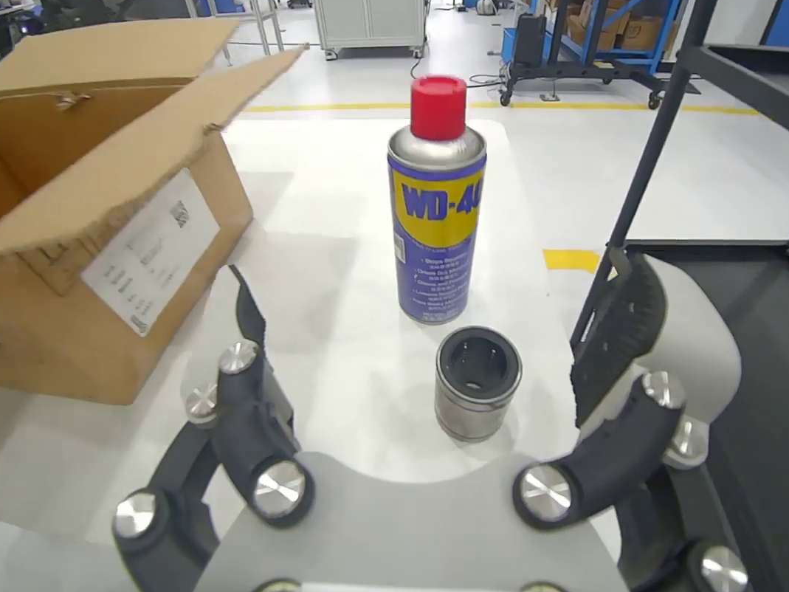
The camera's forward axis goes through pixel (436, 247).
Where in 3D space is the short metal cylinder, relative to the camera? Use the camera axes x right, y up, z backward and give the answer in cm.
(3.4, -7.9, -21.9)
